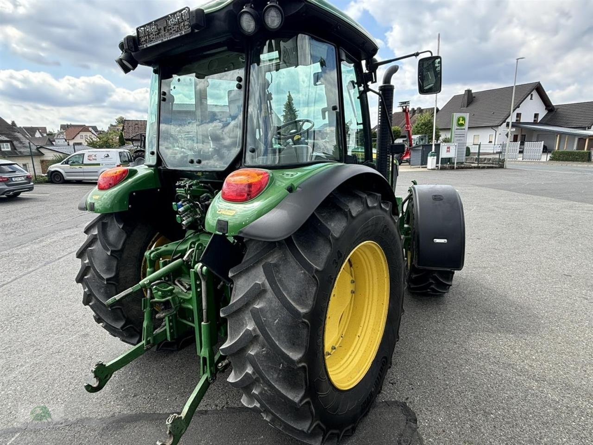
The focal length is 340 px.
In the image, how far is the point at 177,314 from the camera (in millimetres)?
2176

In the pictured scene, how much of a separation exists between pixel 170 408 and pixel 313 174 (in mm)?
1684

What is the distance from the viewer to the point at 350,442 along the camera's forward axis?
6.07ft

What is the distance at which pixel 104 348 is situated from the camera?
2.82 meters

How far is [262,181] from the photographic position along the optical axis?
5.31ft

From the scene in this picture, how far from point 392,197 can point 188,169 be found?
134 cm

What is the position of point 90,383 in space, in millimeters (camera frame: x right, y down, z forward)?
(-1353, 1054, 2264)

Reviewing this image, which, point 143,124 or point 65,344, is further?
point 143,124

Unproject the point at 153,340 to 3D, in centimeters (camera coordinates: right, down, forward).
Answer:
(-88, 72, 211)

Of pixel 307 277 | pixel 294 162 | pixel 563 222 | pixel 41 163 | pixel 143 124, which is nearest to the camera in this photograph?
pixel 307 277

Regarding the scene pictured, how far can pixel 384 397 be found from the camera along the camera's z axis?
2.20 meters

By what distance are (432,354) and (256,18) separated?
2532 millimetres

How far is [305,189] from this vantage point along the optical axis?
5.28 feet

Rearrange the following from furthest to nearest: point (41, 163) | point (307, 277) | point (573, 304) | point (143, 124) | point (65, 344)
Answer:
point (41, 163)
point (143, 124)
point (573, 304)
point (65, 344)
point (307, 277)

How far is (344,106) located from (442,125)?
43.4 metres

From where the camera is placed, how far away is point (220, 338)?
8.57 ft

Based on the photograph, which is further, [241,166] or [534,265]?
[534,265]

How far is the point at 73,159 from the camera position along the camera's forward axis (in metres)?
17.0

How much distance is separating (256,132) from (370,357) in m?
1.50

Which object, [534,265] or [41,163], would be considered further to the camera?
[41,163]

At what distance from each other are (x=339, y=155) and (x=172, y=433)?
1.76 metres

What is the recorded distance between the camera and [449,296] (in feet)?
12.1

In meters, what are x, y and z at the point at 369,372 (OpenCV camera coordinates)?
(0.43, 0.88, 2.03)
